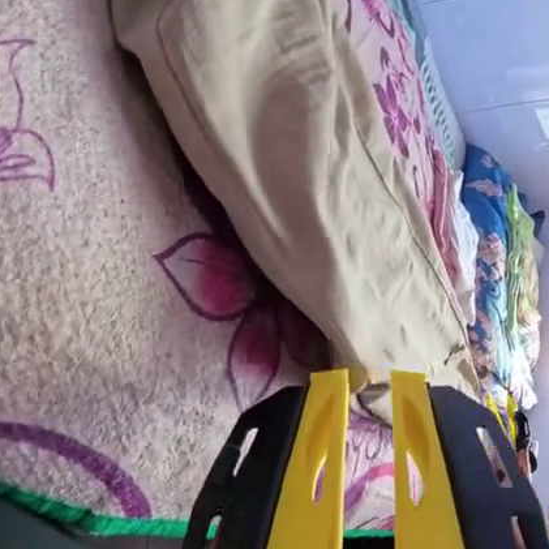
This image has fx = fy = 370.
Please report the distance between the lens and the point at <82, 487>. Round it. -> 15cm.
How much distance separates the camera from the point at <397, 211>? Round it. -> 55cm.
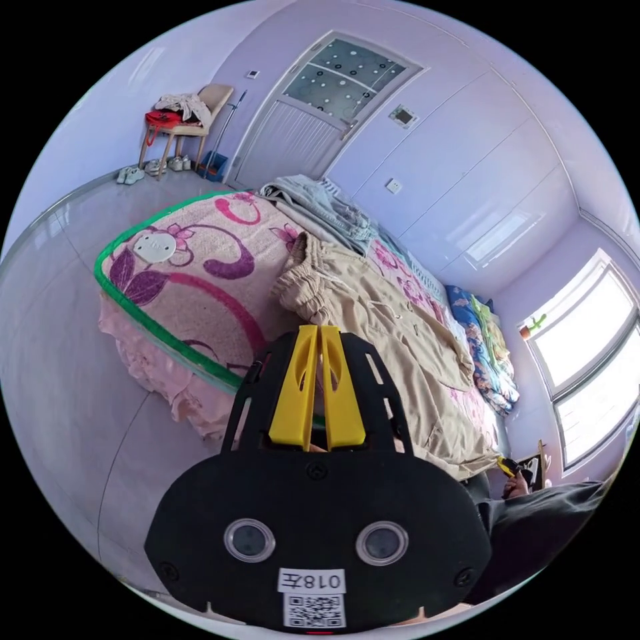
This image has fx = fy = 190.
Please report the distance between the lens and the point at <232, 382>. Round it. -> 26cm.
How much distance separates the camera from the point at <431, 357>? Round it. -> 71cm.
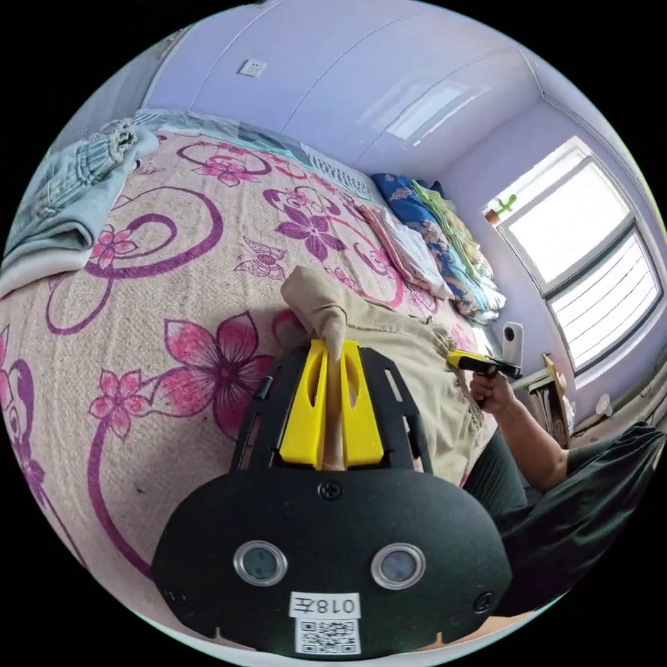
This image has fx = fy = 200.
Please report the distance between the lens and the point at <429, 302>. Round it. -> 70cm.
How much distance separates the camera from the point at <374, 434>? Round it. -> 7cm.
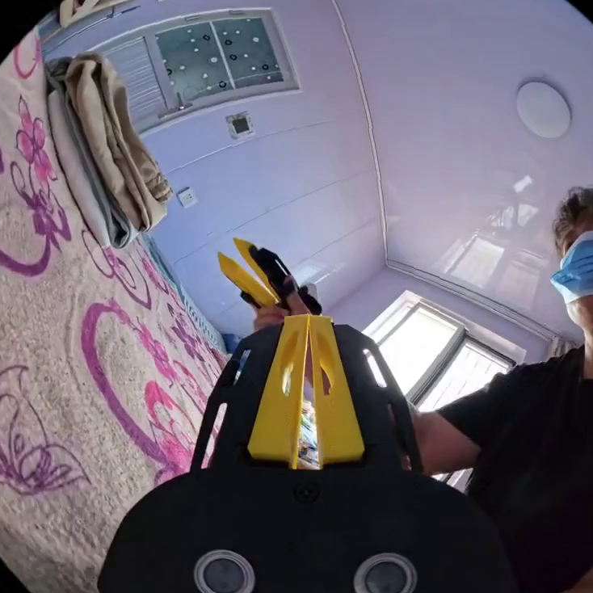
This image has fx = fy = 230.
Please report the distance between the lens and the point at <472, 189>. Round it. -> 182cm.
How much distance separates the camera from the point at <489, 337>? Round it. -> 214cm.
